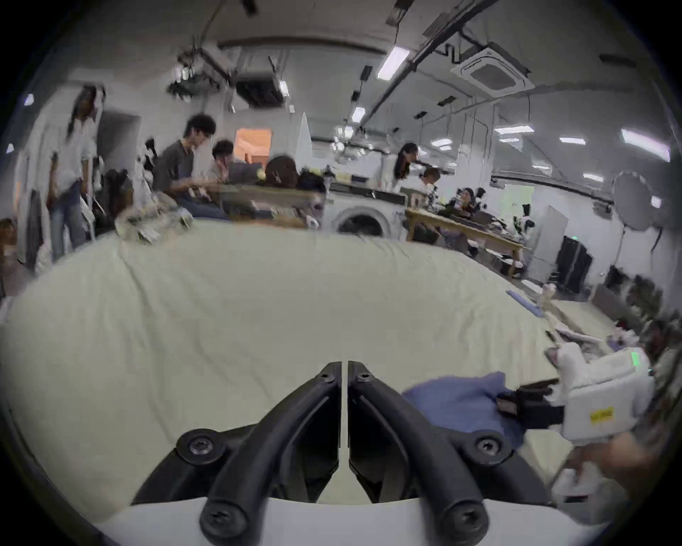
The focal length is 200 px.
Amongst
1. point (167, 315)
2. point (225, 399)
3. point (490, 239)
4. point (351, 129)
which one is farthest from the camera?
point (351, 129)

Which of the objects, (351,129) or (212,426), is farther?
(351,129)

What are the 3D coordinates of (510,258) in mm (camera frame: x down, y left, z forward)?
(-289, -3359, 3109)

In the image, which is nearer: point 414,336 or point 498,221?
point 414,336

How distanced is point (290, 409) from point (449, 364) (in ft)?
1.03

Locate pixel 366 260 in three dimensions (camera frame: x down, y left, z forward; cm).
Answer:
(-4.6, -8.6, 68.1)

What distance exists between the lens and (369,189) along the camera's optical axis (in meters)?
1.30

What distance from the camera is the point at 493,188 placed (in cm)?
510.3

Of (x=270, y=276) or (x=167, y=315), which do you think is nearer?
(x=167, y=315)

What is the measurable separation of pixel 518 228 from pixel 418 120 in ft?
19.87

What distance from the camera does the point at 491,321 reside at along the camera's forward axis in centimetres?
43.3

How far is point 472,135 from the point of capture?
14.884 feet

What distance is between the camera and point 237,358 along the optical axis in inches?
9.08

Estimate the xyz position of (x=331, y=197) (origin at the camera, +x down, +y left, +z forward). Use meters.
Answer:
(-0.510, 0.063, 1.302)

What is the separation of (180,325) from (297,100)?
8.13 meters

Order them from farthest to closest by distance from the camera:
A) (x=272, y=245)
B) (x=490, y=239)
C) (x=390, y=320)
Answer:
1. (x=490, y=239)
2. (x=272, y=245)
3. (x=390, y=320)

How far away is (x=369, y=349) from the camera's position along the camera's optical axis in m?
0.30

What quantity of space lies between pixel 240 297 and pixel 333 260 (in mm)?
328

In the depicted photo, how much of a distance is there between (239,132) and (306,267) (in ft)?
21.48

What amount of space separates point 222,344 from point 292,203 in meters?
1.36

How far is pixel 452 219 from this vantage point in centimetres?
161.9

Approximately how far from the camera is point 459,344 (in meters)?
0.34

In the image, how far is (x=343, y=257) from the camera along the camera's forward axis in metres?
0.67
